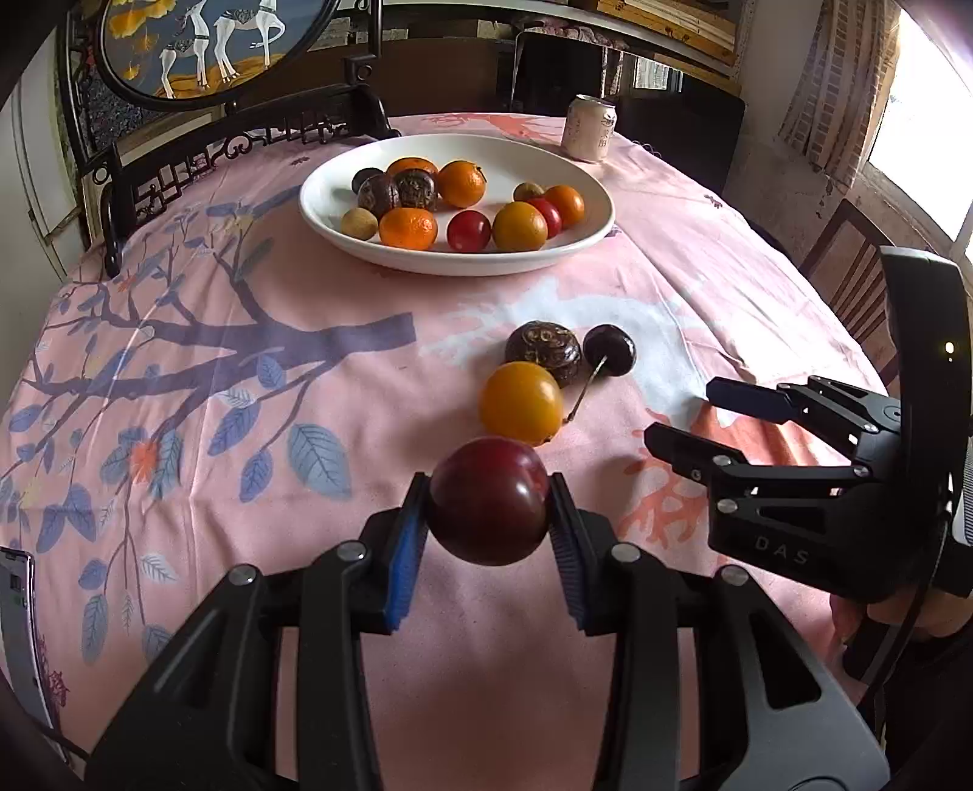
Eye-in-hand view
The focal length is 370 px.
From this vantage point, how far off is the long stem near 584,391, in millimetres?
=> The depth is 187 millimetres.
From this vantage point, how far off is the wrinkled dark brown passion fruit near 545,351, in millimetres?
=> The depth is 181 millimetres.
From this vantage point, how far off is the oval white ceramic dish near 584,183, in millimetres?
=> The depth is 304 millimetres.
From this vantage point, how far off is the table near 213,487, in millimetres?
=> The depth is 138 millimetres.
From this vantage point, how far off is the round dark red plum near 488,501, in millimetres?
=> The depth is 98 millimetres.
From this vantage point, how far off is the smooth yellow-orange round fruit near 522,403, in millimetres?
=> The depth is 152 millimetres.
